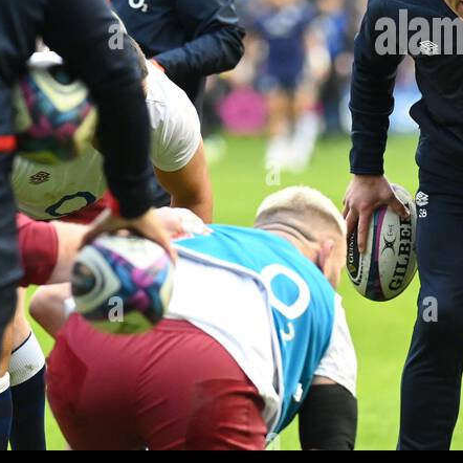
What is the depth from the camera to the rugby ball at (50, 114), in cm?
866.4
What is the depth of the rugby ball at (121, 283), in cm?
889.1
